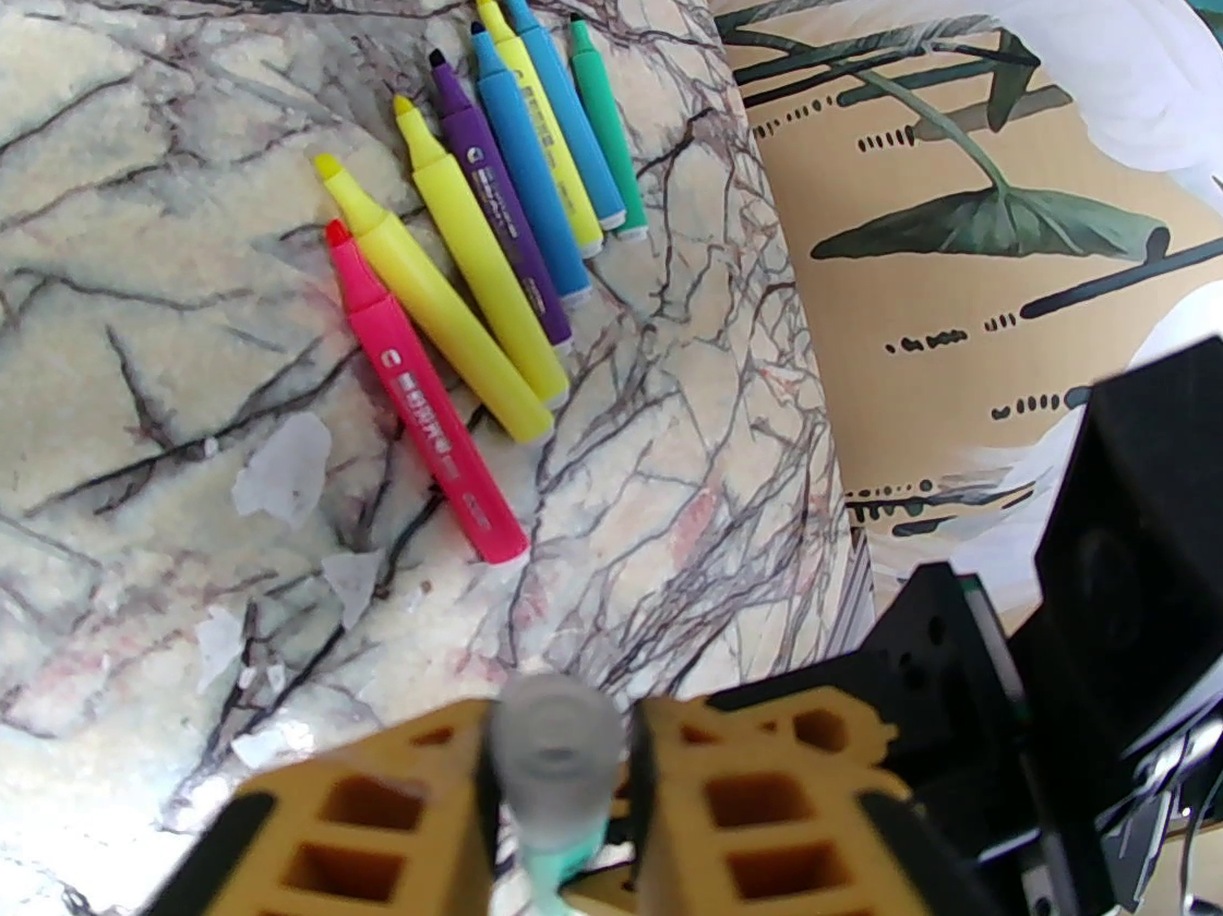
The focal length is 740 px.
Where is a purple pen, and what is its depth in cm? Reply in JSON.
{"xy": [471, 143], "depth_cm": 24.9}
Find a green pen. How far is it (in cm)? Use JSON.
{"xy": [592, 81], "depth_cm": 33.5}
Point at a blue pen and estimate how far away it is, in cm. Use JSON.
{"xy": [577, 132], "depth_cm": 30.6}
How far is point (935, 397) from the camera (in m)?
0.631
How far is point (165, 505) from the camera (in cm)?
14.8
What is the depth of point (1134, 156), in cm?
46.9
